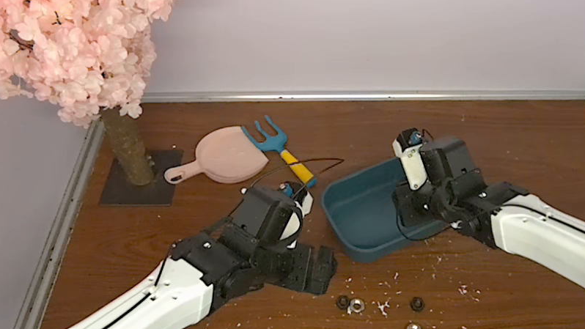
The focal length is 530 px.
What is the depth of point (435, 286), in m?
0.945
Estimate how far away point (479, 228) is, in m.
0.662
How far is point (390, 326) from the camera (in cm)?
89.3
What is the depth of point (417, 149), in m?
0.733
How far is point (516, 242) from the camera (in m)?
0.619
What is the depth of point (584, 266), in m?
0.534
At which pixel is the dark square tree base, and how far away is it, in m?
(160, 190), 1.073 m
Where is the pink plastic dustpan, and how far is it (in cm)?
(224, 154), 113.5 cm
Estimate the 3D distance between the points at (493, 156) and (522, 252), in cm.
53.1
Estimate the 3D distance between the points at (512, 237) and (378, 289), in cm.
37.2
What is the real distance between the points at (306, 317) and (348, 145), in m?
0.390
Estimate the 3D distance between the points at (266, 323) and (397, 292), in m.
0.233
